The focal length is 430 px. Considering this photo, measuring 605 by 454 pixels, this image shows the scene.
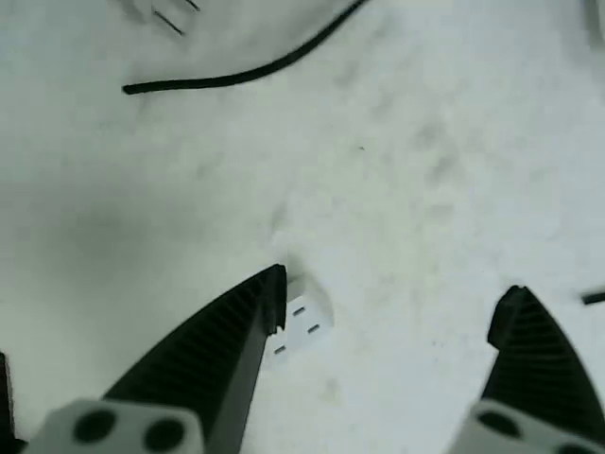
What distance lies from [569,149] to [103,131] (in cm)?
23.5

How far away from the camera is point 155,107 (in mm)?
212

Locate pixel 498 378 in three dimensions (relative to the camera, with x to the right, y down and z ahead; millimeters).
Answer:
(41, 32, 88)

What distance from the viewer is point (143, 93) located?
20.8cm

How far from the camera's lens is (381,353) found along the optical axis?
0.258 meters

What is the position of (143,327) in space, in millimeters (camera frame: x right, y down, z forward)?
(-90, 63, 253)

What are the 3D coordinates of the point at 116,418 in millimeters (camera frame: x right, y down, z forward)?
(-31, 34, 74)

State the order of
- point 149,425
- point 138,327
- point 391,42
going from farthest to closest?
1. point 138,327
2. point 391,42
3. point 149,425

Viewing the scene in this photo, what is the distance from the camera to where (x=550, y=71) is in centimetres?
20.9

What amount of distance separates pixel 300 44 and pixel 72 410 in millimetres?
176

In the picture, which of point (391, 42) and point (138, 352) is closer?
point (391, 42)

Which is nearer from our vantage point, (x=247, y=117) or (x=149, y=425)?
(x=149, y=425)

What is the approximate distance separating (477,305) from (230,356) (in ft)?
0.639

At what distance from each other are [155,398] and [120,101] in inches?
6.60

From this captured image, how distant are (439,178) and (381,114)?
0.151 ft

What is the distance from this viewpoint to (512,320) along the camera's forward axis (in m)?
0.105

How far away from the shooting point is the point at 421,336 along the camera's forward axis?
254mm

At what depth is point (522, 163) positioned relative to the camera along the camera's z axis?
8.81 inches

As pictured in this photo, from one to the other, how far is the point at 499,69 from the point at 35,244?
0.832ft

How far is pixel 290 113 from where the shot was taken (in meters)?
0.219

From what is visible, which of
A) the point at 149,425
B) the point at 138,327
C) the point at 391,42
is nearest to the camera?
the point at 149,425

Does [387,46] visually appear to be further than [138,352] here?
No

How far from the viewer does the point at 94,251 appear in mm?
235
